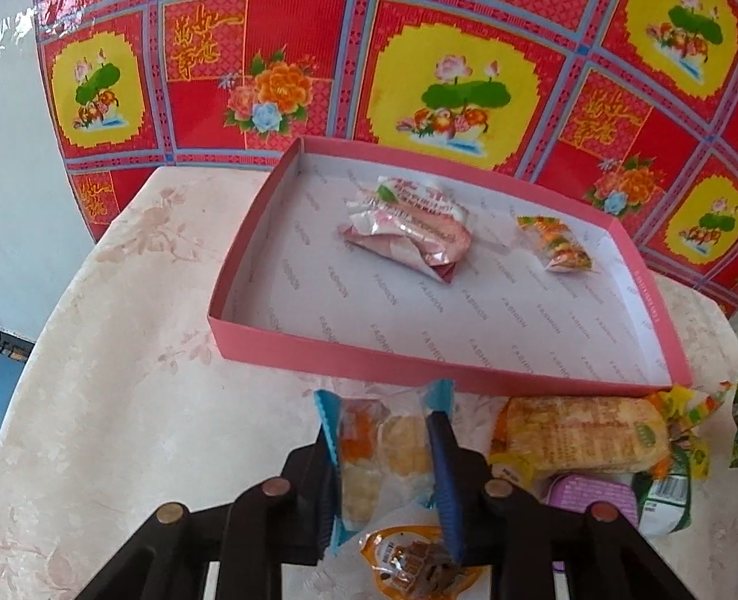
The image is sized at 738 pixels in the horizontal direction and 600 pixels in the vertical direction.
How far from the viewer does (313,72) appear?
0.20 metres

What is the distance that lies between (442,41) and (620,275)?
0.23m

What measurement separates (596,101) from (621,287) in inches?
5.95

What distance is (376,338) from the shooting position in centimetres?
17.7

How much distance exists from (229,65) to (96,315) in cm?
18.4

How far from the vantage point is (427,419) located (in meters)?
0.11

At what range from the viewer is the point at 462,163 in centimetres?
25.0

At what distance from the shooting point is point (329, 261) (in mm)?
204

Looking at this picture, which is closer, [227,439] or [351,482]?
[351,482]

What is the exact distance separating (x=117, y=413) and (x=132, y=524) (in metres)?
0.05

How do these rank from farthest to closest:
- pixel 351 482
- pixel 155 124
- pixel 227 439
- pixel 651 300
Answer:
pixel 155 124
pixel 651 300
pixel 227 439
pixel 351 482

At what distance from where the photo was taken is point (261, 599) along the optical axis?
4.3cm

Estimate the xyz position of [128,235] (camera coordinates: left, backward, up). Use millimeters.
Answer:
(160, -195, 46)

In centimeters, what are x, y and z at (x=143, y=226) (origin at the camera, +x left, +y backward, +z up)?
(15.3, -20.2, 5.2)

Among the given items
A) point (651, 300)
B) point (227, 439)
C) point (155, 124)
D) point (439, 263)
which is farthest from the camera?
point (155, 124)

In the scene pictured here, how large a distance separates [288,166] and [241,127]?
0.06 metres

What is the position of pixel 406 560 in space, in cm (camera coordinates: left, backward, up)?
(-1.2, -9.9, -9.0)

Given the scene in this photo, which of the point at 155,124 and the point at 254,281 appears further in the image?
the point at 155,124

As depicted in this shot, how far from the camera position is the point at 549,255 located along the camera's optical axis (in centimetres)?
22.8

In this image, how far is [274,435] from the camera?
0.454ft

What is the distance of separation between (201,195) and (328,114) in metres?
0.11

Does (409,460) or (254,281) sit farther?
(254,281)

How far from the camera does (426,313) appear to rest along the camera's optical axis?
0.19 meters
